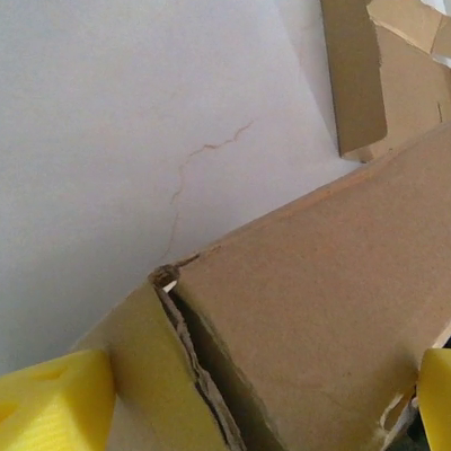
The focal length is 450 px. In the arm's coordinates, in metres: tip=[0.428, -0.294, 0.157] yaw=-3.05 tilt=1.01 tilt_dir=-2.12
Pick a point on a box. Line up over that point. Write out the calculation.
Box: at (348, 276)
Where the gripper would land: (266, 372)
Error right in the image ≈ 0.016 m
Error up in the image ≈ 0.021 m
Image right, in the arm's axes = (cos(yaw), sin(yaw)) = (cos(-3.05), sin(-3.05)) = (-0.996, -0.091)
Image up, in the arm's axes = (-sin(yaw), cos(yaw)) = (0.091, -0.996)
Move = error right · image right + error up · image up = 0.016 · (-0.996, -0.091) + 0.021 · (0.091, -0.996) = (-0.014, -0.022) m
Target = tip + move = (0.428, -0.294) + (-0.014, -0.022) = (0.414, -0.316) m
Distance to move = √((-0.014)² + (-0.022)²) = 0.026 m
Lined up before the move (within 0.02 m)? 0.026 ≥ 0.02, so no
